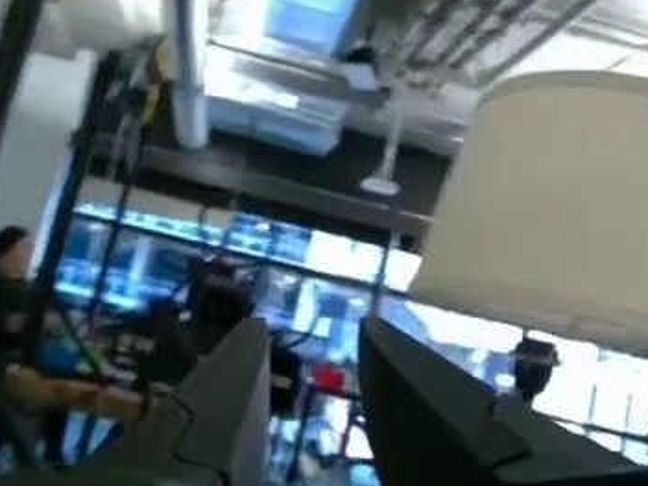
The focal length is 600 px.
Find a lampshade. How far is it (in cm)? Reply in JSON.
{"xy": [588, 213], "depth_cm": 48.5}
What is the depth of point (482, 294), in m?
0.51
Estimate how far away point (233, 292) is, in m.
0.59
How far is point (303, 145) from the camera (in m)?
5.09
